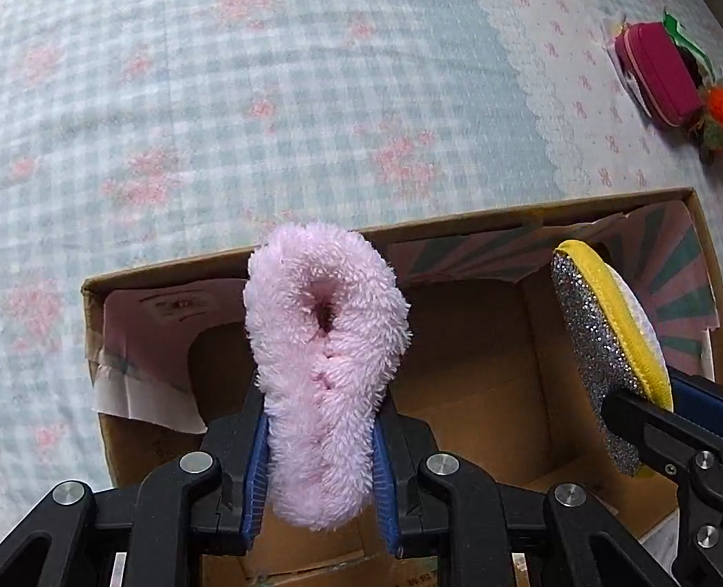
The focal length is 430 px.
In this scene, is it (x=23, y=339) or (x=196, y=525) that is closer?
(x=196, y=525)

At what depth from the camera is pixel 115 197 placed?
0.225 m

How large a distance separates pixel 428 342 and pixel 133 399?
16.1 cm

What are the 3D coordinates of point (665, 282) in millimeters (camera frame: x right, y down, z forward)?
(201, -5, 229)

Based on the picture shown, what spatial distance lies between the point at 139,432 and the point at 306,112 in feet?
0.693

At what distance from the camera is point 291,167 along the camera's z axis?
0.249 meters

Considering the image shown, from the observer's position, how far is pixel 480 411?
24.5cm

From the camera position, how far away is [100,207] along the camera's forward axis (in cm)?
22.3

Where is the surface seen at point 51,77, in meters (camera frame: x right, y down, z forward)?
(-0.226, -0.159, 0.223)

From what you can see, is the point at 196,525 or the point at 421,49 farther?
the point at 421,49

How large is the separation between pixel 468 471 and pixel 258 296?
62 millimetres

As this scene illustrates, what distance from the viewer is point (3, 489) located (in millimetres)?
184

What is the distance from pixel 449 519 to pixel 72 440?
0.234 m

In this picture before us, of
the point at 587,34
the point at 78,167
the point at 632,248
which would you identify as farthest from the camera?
the point at 587,34

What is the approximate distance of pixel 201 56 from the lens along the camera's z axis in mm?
246

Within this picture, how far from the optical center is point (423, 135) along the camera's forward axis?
26.9 cm

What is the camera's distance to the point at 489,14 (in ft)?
0.977

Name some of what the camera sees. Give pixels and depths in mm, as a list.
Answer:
- open cardboard box (459, 434): 240 mm
- blue-and-pink checked cover (182, 61): 243 mm
